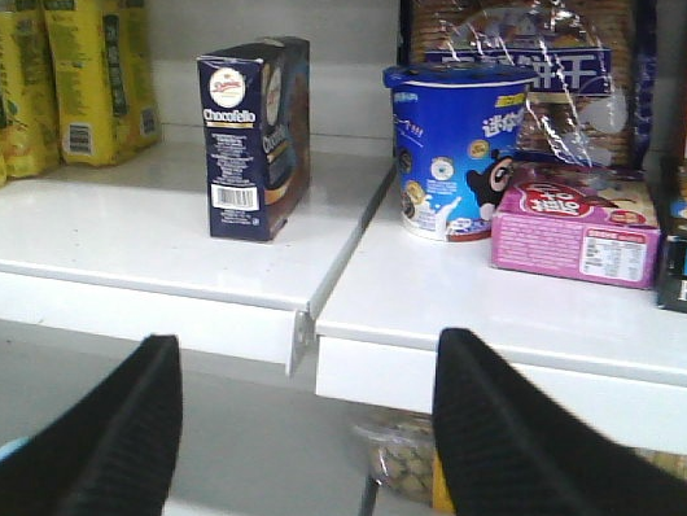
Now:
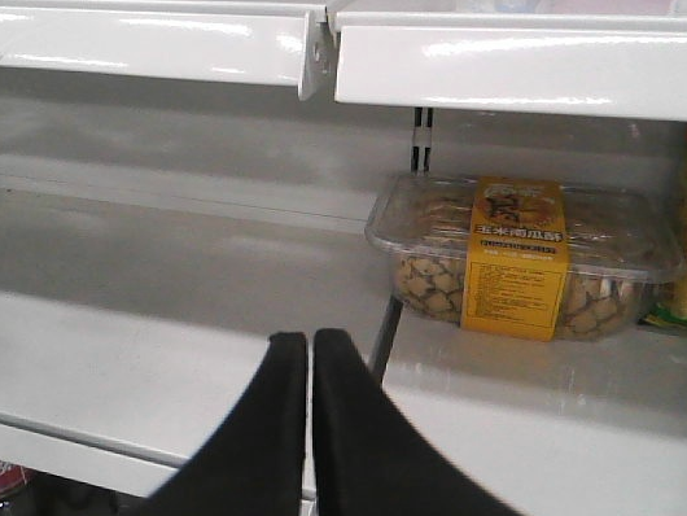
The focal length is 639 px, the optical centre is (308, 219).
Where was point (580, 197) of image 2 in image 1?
hidden
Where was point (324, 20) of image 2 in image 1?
[306, 310]
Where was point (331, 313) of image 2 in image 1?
[311, 487]
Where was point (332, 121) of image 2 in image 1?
hidden
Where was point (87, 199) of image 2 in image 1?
[82, 352]
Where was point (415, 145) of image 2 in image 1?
hidden
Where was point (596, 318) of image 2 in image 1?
hidden
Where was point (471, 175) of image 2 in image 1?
hidden
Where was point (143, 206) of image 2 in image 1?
hidden
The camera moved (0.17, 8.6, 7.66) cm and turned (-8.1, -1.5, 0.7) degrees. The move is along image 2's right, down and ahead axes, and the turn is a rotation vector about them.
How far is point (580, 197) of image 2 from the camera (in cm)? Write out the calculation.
Match in image 1: hidden, so can't triangulate
Depth by eye ≈ 57.6 cm
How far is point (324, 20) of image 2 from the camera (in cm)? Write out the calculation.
Match in image 1: (306, 310)
Lens distortion: small
Corrected for the turn = (306, 310) rotated by (8.1, 1.5, -0.7) degrees = (323, 219)
Shift in y = 219 - 20 = 199 px
Pixels from centre = 219 - 219 = 0 px
Depth = (focal length × move down - pixels from centre × move ahead) / shift = (639 × 8.6 - 0 × 7.66) / 199 = (5495.4 - 0) / 199 = 5495.4 / 199 = 27.6 cm
